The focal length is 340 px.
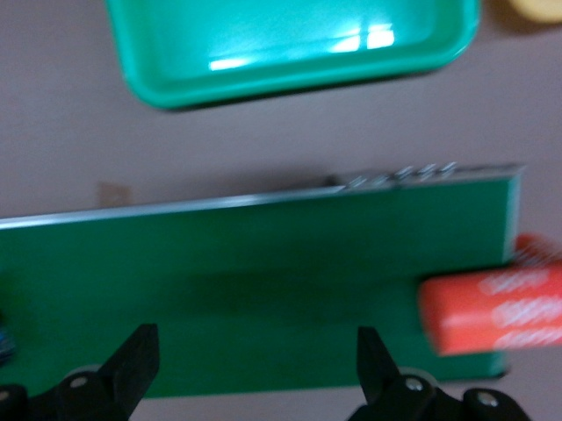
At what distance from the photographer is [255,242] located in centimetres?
22.8

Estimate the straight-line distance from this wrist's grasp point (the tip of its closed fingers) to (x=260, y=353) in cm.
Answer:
9.5

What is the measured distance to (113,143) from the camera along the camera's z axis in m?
0.283

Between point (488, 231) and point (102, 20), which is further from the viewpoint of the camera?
point (102, 20)

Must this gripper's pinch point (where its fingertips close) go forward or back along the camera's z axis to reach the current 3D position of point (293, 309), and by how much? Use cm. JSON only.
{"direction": "forward", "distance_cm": 7.5}

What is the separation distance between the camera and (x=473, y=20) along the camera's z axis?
231mm

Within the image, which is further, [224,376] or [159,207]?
[224,376]

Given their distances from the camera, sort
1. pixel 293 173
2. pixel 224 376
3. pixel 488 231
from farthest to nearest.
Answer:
1. pixel 293 173
2. pixel 224 376
3. pixel 488 231

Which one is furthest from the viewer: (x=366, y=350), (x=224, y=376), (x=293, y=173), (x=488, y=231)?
(x=293, y=173)

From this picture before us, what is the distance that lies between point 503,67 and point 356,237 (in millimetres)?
178

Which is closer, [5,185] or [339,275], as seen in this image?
[339,275]

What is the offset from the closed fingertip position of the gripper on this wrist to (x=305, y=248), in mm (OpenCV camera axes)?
(25, -35, 64)

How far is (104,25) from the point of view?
0.260 m

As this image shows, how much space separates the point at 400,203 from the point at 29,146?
0.304 m

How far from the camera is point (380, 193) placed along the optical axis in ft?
0.718

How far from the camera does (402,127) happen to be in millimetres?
271

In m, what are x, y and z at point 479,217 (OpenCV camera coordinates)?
(0.129, 0.003, 0.222)

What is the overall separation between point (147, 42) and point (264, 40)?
0.291 ft

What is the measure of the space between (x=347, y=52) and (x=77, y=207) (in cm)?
26.3

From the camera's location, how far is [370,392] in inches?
4.91

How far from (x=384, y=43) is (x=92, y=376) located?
27.2 centimetres

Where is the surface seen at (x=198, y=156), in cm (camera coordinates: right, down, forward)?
(-7.1, -4.6, 28.3)

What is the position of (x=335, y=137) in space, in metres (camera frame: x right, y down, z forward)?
(0.043, -0.060, 0.275)

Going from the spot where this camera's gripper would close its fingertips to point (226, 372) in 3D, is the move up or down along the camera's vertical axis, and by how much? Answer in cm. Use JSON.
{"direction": "down", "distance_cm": 6.0}

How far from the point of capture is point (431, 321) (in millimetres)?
223

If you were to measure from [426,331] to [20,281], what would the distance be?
0.291m

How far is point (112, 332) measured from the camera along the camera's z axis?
24.7 centimetres
